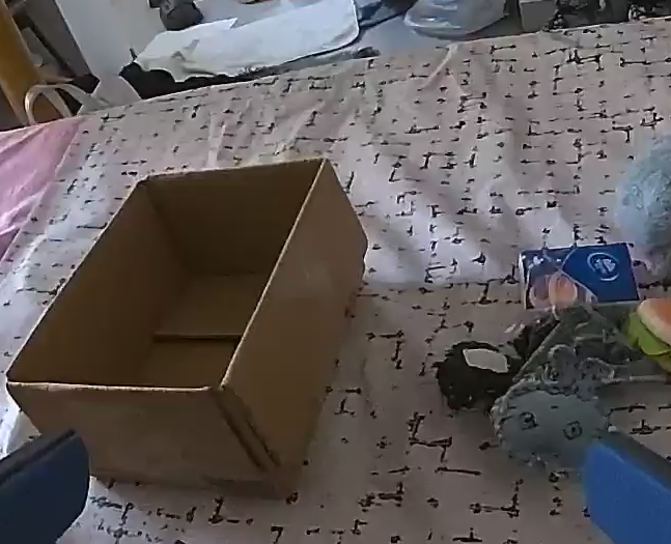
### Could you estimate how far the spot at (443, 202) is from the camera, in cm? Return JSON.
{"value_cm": 60.1}

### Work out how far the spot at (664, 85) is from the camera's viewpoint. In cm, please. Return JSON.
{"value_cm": 62.0}

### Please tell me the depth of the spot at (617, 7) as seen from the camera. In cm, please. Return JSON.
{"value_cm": 150.8}

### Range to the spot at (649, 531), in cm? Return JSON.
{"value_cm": 10.1}

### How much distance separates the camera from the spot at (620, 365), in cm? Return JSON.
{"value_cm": 41.3}

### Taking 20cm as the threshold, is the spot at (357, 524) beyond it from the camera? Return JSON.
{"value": true}

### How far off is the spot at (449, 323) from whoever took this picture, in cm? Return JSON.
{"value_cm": 50.9}

